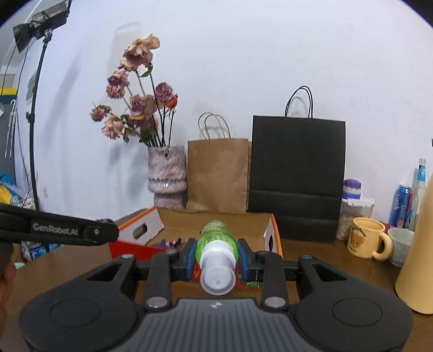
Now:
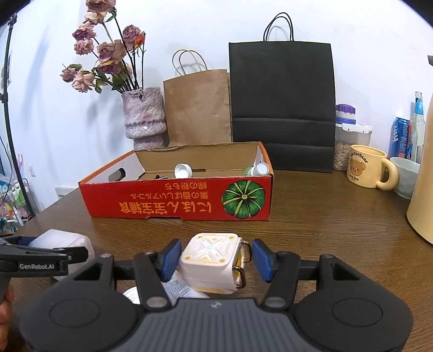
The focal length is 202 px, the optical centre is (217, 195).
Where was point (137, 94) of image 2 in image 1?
[163, 152]
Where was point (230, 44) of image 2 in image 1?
[254, 117]
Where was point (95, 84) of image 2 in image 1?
[123, 132]
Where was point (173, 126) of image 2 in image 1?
[194, 186]
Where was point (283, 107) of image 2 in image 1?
[296, 183]
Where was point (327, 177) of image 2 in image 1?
[329, 248]
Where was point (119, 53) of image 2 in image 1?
[150, 109]
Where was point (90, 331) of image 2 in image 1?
on the gripper
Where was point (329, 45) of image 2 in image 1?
[344, 122]
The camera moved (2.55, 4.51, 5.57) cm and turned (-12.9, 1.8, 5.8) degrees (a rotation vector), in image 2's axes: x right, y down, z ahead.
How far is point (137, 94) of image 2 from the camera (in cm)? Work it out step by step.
Same point in image 1: (163, 152)
Lens distortion: too large to triangulate
Depth ~ 48.8 cm
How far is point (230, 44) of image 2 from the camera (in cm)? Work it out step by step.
Same point in image 1: (254, 117)
Lens distortion: too large to triangulate
Depth ~ 38.7 cm
